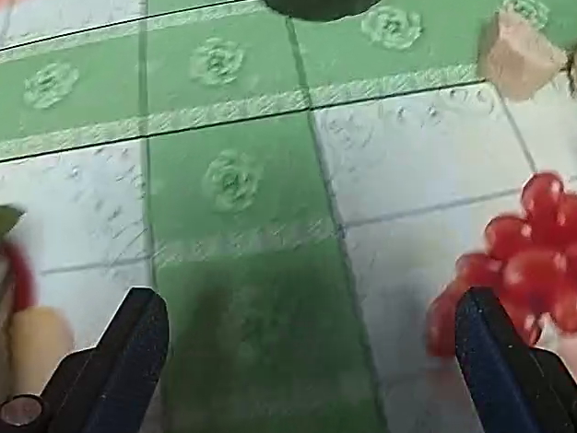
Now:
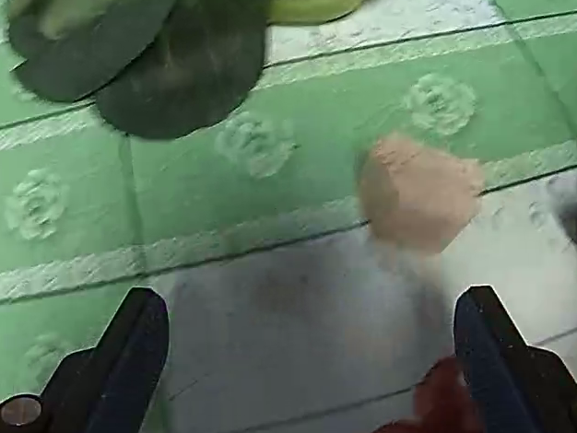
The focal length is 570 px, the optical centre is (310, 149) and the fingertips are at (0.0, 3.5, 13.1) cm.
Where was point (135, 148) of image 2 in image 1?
[298, 26]
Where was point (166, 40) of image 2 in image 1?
out of view
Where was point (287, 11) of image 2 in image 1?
out of view
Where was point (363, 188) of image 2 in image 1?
[480, 57]
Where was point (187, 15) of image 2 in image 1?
out of view
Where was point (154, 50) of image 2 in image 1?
out of view
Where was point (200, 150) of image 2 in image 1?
[349, 29]
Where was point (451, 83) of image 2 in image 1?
[531, 0]
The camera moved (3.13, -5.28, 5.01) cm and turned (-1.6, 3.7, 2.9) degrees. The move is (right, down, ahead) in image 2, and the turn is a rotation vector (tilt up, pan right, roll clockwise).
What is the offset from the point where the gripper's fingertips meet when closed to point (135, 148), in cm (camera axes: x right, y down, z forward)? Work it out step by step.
Same point in image 1: (298, 26)
Lens distortion: small
With the camera's turn undone = (298, 26) rotated by (1.6, -3.7, -2.9) degrees = (254, 10)
Disparity in y = 10 - 148 = -138 px
Pixels from centre = 10 - 149 = -139 px
Depth = (focal length · move down - pixels from centre · move ahead) / disparity = (570 · (-5.28) - (-139) · 5.01) / (-138) = (-3009.6 - (-696.39)) / (-138) = -2313.21 / (-138) = 16.8 cm
Right of the camera ≈ -5.3 cm
Down from the camera ≈ 0.0 cm
Offset = (right, down, depth) - fingertips = (-5.3, 0.0, 16.8) - (0.0, 3.5, 13.1) = (-5.3, -3.5, 3.7) cm
If I closed now, would that point be between the fingertips? no
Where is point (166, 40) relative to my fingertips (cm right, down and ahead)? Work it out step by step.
Same point in image 1: out of view, so can't triangulate
Depth by eye ≈ 16.4 cm
Right of the camera ≈ -4.3 cm
Down from the camera ≈ -3.3 cm
Offset = (right, down, depth) - fingertips = (-4.3, -3.3, 16.4) - (0.0, 3.5, 13.1) = (-4.3, -6.8, 3.3) cm
If I closed now, would that point be between the fingertips? no
